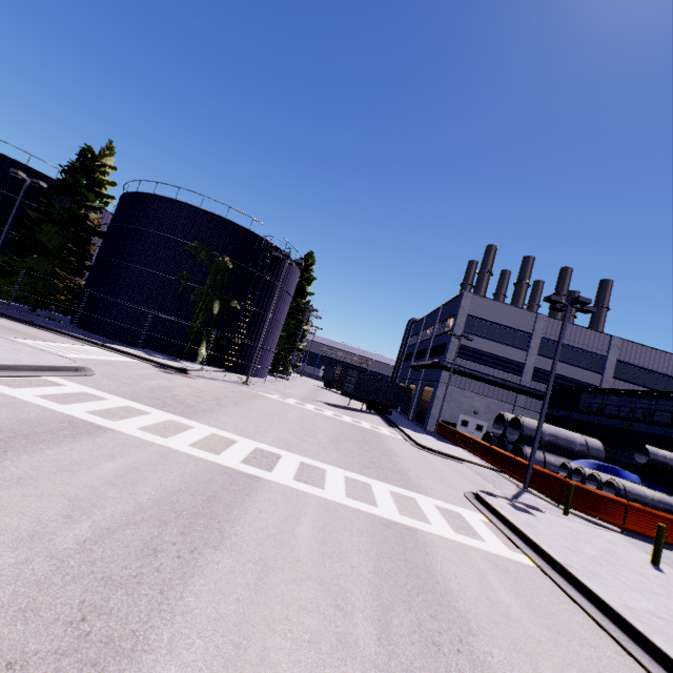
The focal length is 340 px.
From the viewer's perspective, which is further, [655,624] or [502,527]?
[502,527]

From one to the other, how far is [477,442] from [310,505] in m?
20.2

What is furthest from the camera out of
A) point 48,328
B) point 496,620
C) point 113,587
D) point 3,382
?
point 48,328

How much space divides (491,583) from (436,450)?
1452 centimetres

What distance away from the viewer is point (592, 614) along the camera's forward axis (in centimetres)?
615

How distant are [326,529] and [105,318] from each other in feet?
90.0

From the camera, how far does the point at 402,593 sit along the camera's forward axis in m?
5.09

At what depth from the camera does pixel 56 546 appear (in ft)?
12.8

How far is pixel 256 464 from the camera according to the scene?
8.74 m

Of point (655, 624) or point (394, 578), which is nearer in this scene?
point (394, 578)

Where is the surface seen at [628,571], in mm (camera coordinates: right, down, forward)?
(7493, 6035, 8641)

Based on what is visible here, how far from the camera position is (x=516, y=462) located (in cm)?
1894

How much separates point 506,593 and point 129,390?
41.5ft

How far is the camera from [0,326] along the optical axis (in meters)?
17.3

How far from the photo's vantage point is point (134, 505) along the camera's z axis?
204 inches

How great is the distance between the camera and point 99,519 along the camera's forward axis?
4590mm

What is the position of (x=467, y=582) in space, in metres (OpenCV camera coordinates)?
(2.36, 4.42, 6.06)

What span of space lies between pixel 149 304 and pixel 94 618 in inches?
1057

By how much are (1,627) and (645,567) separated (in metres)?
13.9

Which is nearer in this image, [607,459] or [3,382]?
[3,382]

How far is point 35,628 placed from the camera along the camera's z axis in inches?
114

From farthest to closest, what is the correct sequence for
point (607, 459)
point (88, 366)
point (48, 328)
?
point (607, 459) → point (48, 328) → point (88, 366)

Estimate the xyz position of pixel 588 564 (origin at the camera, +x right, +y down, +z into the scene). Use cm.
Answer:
(617, 558, 824)
